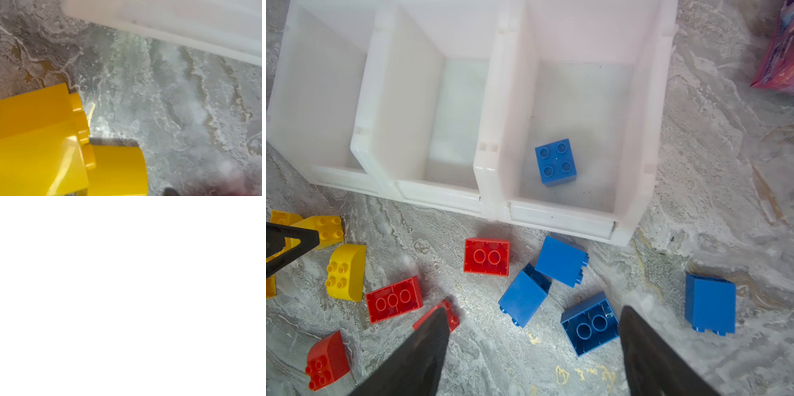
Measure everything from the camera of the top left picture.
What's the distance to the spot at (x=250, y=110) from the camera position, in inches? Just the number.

6.7

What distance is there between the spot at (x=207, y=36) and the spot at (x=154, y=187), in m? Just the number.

0.105

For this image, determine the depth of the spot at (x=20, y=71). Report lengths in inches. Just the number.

4.5

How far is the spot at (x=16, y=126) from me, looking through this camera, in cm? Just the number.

9.8

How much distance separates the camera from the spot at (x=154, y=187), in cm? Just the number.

17.4

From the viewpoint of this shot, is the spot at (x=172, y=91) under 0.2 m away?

yes

